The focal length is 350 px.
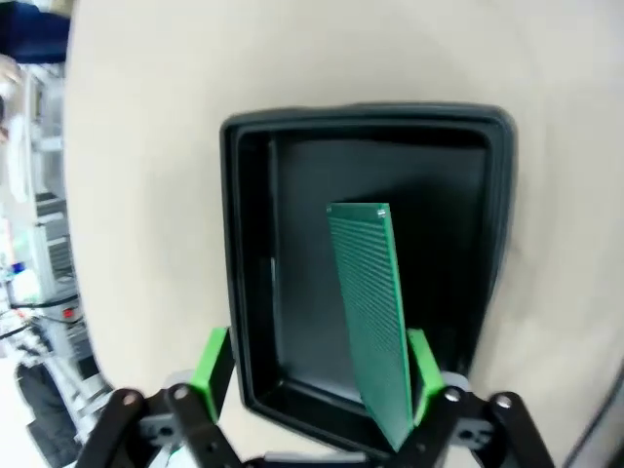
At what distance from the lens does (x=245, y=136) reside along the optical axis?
0.17m

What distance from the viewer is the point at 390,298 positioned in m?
0.11

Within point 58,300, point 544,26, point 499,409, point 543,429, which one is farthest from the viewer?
point 58,300

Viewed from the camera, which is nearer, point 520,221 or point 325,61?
point 520,221

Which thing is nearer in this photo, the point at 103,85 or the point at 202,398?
the point at 202,398

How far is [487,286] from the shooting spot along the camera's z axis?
12.6cm

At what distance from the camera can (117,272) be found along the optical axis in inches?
13.37

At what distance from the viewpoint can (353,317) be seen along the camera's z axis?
0.544ft

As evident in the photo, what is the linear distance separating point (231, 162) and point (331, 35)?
86 millimetres

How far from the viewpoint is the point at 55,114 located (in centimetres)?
122.3

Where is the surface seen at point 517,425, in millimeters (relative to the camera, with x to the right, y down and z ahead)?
(59, 51, 78)

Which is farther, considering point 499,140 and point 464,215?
point 464,215

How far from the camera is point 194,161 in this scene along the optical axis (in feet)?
0.77

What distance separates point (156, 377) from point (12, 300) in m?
1.22

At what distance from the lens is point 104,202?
32.3cm

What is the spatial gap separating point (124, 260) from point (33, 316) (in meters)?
1.38

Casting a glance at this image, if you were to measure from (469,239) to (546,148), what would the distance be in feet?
0.18

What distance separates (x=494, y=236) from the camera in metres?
0.12

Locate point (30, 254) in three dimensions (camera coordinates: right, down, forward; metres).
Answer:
(-1.149, 0.043, 1.109)

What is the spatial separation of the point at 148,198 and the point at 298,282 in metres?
0.16

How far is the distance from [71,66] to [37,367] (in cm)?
152.0

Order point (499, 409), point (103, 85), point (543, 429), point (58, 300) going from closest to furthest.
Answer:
1. point (499, 409)
2. point (543, 429)
3. point (103, 85)
4. point (58, 300)

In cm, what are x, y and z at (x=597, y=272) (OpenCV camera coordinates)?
(13.2, 1.3, 12.2)
